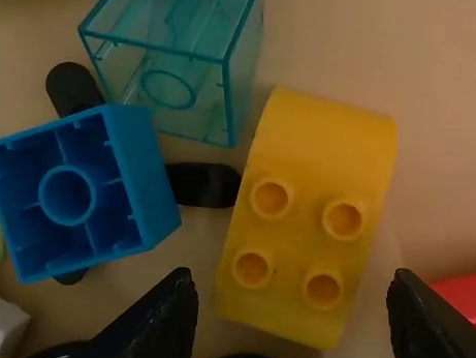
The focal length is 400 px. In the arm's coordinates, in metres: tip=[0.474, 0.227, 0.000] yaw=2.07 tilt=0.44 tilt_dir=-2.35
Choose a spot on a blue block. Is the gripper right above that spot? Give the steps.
Blue block: pixel (88, 192)
Spot straight below the gripper: (290, 291)
Error right in the picture ~ -0.046 m
Error up in the picture ~ 0.024 m
Picture right, in the arm's axes = (cos(yaw), sin(yaw)) = (cos(2.07), sin(2.07)) = (-0.479, 0.878)
Picture up, in the arm's axes = (-sin(yaw), cos(yaw)) = (-0.878, -0.479)
Move = error right * picture right + error up * picture up = -0.046 * (-0.479, 0.878) + 0.024 * (-0.878, -0.479) = (0.001, -0.052) m
New position = tip + move = (0.474, 0.227) + (0.001, -0.052) = (0.475, 0.175) m
Distance to move = sqrt(0.001**2 + (-0.052)**2) = 0.052 m
Lined up (within 0.02 m)? 0.052 >= 0.02, so no
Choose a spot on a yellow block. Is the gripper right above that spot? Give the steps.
Yellow block: pixel (295, 235)
Spot straight below the gripper: (290, 291)
Error right in the picture ~ 0.001 m
Error up in the picture ~ 0.015 m
Picture right, in the arm's axes = (cos(yaw), sin(yaw)) = (cos(2.07), sin(2.07)) = (-0.479, 0.878)
Picture up, in the arm's axes = (-sin(yaw), cos(yaw)) = (-0.878, -0.479)
Move = error right * picture right + error up * picture up = 0.001 * (-0.479, 0.878) + 0.015 * (-0.878, -0.479) = (-0.014, -0.006) m
New position = tip + move = (0.474, 0.227) + (-0.014, -0.006) = (0.460, 0.221) m
Distance to move = sqrt((-0.014)**2 + (-0.006)**2) = 0.015 m
Lined up (within 0.02 m)? 0.015 < 0.02, so yes
